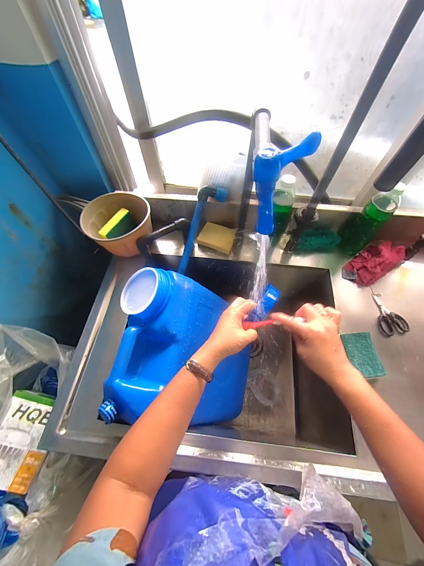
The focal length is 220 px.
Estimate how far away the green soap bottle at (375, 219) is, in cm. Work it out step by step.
Opposite edges: (400, 182), (340, 251)
Real span ≈ 23.4 cm
Apparent span = √((400 − 340)² + (251 − 182)²) = 91 px
Distance = focal length × real span / apparent span = 220 × 23.4 / 91 = 56.6 cm
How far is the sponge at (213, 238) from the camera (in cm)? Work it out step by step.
Opposite edges: (198, 234), (232, 244)
Real span ≈ 10.4 cm
Apparent span = √((232 − 198)² + (244 − 234)²) = 35 px
Distance = focal length × real span / apparent span = 220 × 10.4 / 35 = 65.4 cm
